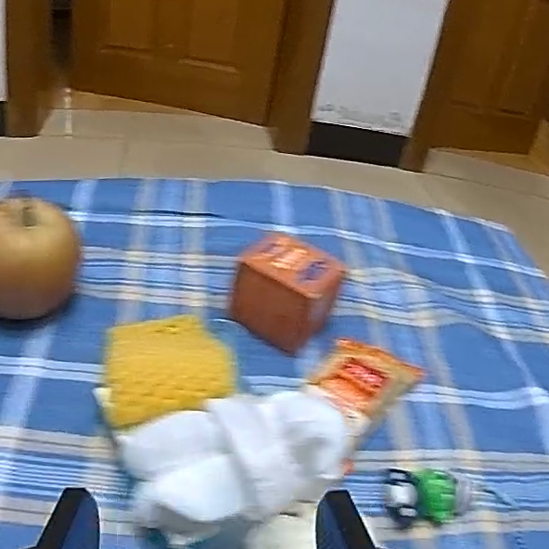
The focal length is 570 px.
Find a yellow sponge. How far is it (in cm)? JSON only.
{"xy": [166, 370], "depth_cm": 24.4}
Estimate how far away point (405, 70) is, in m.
1.604
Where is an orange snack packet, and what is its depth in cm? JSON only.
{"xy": [365, 384], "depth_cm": 28.2}
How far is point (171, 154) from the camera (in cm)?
170.4
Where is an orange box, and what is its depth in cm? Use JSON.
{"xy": [287, 291], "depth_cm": 29.7}
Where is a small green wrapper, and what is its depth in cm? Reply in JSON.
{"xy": [430, 492], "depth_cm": 24.5}
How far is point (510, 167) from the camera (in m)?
2.094
